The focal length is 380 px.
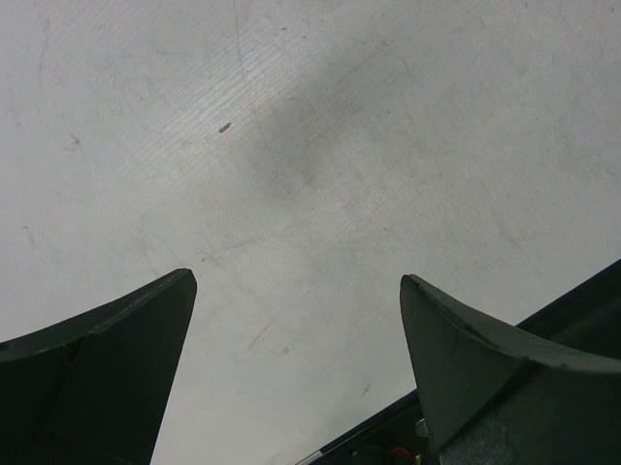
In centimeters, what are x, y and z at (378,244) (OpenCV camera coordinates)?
(6.7, 0.7, 36.5)

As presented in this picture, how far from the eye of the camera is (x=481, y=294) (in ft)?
1.284

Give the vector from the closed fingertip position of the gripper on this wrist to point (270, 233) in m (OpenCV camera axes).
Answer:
(-0.030, -0.020, 0.205)

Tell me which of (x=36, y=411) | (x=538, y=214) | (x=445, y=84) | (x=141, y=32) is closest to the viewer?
(x=36, y=411)

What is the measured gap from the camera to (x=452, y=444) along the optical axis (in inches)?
3.67

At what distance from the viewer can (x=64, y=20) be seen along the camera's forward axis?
0.930 feet

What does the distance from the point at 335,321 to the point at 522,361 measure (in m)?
0.334

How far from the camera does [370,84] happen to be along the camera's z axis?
314mm

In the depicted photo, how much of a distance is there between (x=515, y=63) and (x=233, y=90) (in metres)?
0.235

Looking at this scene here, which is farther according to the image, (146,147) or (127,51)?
(146,147)

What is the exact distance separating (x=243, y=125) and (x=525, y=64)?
0.792ft

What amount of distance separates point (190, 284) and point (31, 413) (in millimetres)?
85

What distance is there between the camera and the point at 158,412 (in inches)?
4.60

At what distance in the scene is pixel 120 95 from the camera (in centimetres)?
30.5

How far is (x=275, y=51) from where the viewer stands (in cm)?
30.0

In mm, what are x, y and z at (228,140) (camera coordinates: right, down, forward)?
(-68, -81, 322)

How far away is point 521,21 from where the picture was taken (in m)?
0.303

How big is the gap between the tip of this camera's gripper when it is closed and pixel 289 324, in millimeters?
252

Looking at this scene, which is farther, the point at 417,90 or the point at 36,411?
the point at 417,90

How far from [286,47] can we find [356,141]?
0.094 m

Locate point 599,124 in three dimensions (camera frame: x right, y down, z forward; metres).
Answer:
(0.259, -0.100, 0.336)

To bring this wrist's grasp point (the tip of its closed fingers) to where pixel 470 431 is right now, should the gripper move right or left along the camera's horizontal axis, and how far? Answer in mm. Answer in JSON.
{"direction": "right", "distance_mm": 41}

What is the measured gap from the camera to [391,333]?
15.82 inches

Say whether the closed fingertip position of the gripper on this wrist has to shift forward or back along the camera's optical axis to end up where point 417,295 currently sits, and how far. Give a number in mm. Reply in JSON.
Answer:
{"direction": "back", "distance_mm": 24}

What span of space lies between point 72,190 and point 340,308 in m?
0.270

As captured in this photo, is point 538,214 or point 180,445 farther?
point 180,445

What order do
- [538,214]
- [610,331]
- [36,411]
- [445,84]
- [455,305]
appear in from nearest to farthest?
[36,411], [455,305], [445,84], [538,214], [610,331]
